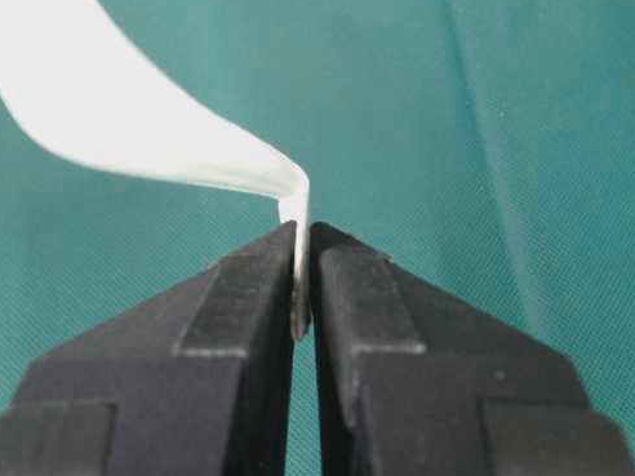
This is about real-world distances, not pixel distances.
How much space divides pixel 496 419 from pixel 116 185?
0.700ft

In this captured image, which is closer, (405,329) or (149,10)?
(405,329)

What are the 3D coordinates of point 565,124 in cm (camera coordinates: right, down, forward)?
(8.9, -4.1, 30.0)

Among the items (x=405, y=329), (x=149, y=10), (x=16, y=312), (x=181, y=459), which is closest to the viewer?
(x=181, y=459)

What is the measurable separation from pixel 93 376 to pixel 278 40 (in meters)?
0.24

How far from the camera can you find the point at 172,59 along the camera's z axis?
0.29 metres

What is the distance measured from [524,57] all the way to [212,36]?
11.5cm

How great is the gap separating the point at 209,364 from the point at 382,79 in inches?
9.17

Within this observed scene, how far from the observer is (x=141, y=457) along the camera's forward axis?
0.07 metres

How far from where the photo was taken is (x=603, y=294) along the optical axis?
0.27m

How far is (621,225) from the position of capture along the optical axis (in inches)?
11.21

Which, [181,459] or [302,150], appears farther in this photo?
[302,150]

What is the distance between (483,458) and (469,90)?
24.5 cm

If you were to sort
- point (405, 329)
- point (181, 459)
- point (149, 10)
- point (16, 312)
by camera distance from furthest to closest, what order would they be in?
point (149, 10), point (16, 312), point (405, 329), point (181, 459)

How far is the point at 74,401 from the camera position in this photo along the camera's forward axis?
0.07 metres

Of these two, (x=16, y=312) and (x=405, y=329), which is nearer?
(x=405, y=329)

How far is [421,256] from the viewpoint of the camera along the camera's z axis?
10.69 inches

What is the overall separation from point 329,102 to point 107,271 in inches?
3.81

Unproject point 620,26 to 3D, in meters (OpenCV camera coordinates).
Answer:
(0.116, -0.081, 0.323)

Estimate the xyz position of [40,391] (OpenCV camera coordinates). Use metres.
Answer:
(-0.025, 0.014, 0.076)

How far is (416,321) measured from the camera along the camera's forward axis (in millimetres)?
95

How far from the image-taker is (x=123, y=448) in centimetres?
6.9

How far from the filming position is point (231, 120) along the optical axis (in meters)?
0.29
